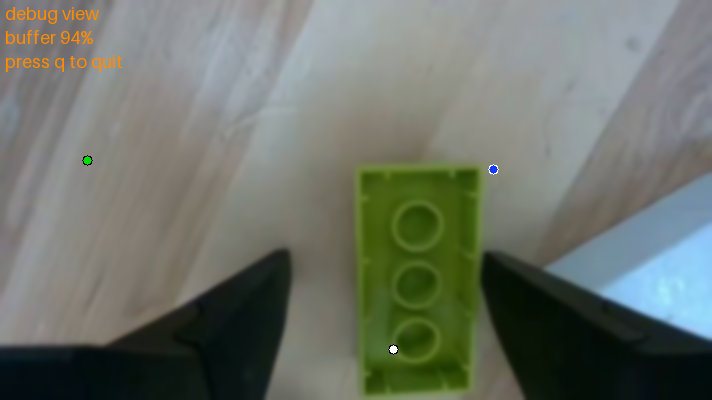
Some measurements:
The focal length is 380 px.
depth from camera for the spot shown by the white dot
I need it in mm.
96 mm
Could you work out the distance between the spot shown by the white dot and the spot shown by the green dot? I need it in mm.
89 mm
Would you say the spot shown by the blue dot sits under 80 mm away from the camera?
no
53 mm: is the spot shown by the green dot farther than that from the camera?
yes
